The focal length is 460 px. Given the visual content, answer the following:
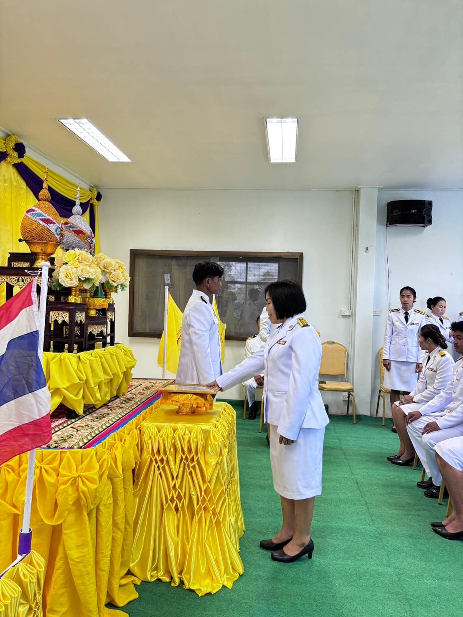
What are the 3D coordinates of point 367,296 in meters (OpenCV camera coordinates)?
(1.96, -0.18, 6.73)

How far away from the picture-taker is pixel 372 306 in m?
6.77

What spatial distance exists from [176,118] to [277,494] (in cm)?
351

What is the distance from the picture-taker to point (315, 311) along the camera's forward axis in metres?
6.99

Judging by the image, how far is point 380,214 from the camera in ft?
22.7

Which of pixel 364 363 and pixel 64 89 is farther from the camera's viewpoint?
pixel 364 363

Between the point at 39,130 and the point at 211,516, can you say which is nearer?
the point at 211,516

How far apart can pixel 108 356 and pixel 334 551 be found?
1830 millimetres

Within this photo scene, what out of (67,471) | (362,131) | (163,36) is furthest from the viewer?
(362,131)

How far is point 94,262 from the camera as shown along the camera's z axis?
9.39 feet

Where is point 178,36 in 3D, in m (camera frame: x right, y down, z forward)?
(-0.36, -1.82, 3.12)

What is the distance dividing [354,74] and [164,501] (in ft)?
10.7

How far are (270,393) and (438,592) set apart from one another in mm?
1362

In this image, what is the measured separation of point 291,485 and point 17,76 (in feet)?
12.2

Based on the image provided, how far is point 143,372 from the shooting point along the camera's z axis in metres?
7.23

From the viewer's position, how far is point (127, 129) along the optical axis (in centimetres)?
479

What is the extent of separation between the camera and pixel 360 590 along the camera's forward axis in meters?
2.46

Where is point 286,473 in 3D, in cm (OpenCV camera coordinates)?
(30, 92, 258)

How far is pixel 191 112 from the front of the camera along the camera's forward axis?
171 inches

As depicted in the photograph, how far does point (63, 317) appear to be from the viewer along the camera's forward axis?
2557 millimetres

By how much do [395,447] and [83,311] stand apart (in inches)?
159

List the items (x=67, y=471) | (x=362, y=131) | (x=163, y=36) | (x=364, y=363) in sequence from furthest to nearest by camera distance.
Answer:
(x=364, y=363), (x=362, y=131), (x=163, y=36), (x=67, y=471)

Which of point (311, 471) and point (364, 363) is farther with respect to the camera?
point (364, 363)
